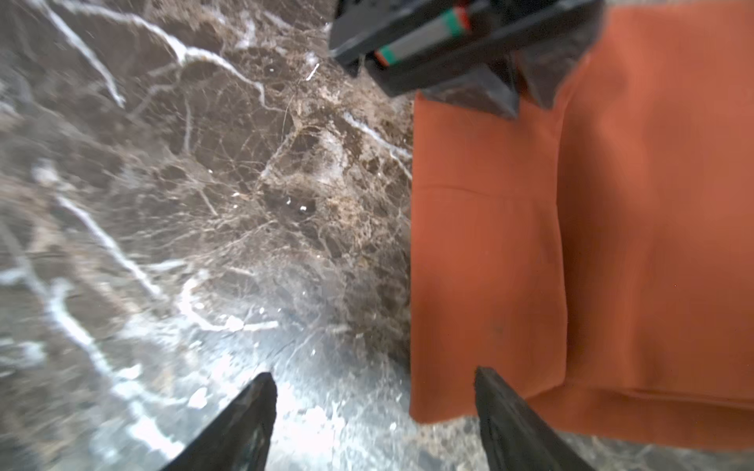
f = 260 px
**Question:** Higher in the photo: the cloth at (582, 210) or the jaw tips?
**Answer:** The cloth at (582, 210) is higher in the photo.

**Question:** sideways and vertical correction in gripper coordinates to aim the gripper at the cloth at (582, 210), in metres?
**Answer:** To line the gripper up with the cloth at (582, 210) in its own frame, it should move 0.106m right and 0.038m up.

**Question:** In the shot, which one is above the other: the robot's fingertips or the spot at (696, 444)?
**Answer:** The robot's fingertips appear above the spot at (696, 444) in the shot.

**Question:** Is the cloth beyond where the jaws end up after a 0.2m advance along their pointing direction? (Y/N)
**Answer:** N

